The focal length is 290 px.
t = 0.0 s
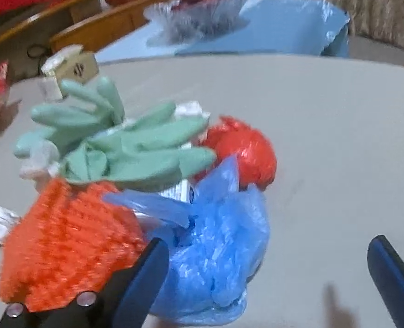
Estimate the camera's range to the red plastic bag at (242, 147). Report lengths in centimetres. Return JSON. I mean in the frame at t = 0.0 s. {"value_cm": 21.2}
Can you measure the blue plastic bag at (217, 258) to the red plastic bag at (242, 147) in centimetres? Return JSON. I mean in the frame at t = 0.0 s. {"value_cm": 9.5}
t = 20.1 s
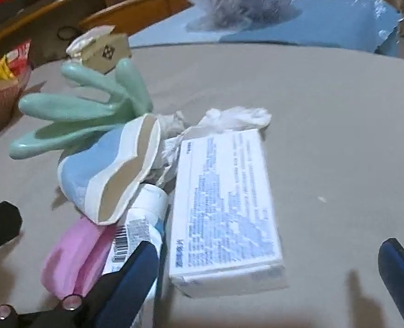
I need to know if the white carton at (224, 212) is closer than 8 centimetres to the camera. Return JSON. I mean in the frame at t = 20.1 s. {"value": false}
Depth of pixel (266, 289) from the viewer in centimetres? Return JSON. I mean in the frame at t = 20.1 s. {"value_cm": 13.8}
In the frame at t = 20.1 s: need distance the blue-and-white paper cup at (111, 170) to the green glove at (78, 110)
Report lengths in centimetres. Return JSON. {"value_cm": 5.5}
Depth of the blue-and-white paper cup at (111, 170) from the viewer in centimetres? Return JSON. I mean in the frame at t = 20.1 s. {"value_cm": 17.8}
